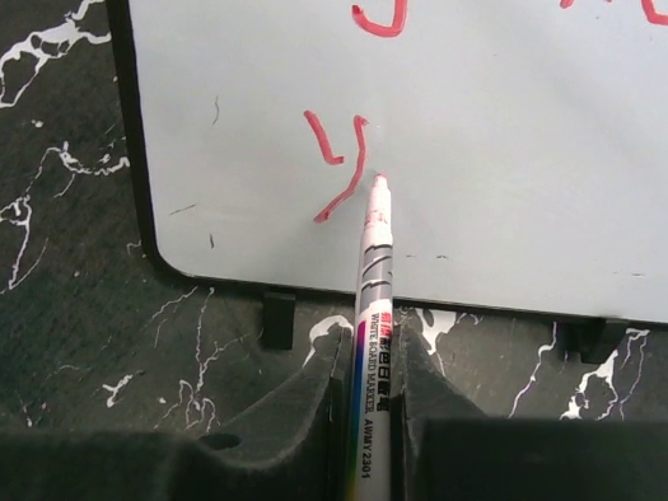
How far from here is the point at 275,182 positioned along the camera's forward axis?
0.206 meters

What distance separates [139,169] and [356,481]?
0.464 ft

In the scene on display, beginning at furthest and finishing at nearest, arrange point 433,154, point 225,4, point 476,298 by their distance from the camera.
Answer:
point 476,298, point 433,154, point 225,4

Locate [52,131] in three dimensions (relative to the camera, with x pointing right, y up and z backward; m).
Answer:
(-0.126, 0.053, -0.268)

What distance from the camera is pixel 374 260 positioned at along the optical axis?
158mm

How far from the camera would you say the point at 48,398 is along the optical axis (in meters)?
0.250

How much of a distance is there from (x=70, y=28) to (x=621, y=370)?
32.5cm

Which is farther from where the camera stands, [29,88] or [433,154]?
[29,88]

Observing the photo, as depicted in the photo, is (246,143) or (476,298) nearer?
(246,143)

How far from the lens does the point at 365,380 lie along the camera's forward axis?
0.127 metres

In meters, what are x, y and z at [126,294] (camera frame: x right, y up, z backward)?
(-0.092, -0.020, -0.260)

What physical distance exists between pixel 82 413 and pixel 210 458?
0.778ft

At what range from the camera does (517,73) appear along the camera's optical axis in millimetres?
172

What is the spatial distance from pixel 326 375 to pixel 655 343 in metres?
0.257

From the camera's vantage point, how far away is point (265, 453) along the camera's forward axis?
67mm

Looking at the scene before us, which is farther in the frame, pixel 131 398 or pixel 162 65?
pixel 131 398

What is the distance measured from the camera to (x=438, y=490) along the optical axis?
0.125ft

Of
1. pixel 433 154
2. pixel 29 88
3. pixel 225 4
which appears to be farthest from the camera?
pixel 29 88

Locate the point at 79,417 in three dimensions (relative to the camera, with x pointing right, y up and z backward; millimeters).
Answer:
(-109, -73, -250)

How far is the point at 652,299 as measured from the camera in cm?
24.2

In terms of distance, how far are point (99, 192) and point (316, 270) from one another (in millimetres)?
108

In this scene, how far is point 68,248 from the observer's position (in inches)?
10.27

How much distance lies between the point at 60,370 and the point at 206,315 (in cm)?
6.5
